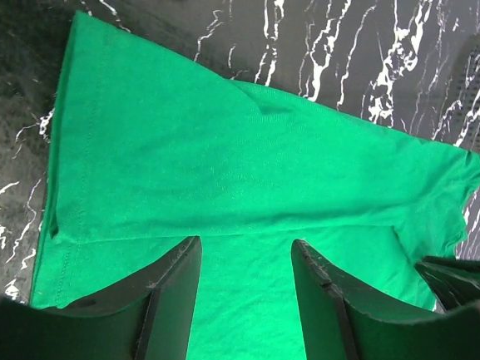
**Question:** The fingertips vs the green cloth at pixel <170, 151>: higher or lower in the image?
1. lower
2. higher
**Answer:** 1

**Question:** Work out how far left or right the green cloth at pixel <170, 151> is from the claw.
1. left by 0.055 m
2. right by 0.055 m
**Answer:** 1

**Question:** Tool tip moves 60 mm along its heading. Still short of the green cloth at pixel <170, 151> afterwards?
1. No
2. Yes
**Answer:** 2

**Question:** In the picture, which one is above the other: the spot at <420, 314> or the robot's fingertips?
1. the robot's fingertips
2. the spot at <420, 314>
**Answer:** 1

